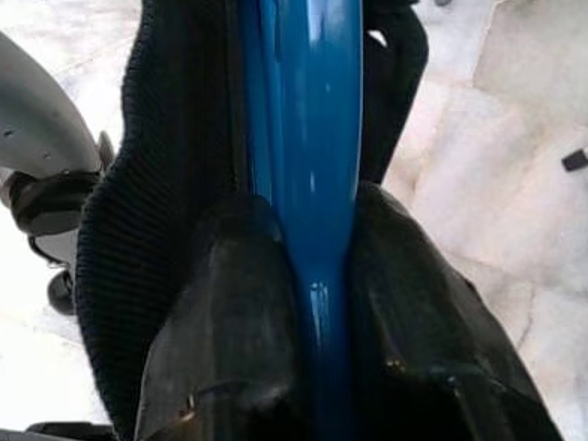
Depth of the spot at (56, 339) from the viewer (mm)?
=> 846 millimetres
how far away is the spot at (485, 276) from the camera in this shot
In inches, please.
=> 35.4 inches
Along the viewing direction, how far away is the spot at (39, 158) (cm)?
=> 42.0 centimetres
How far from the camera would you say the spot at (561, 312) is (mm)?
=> 888 millimetres
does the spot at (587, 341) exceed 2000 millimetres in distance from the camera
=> nope
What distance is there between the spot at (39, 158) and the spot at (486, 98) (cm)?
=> 77.2 centimetres
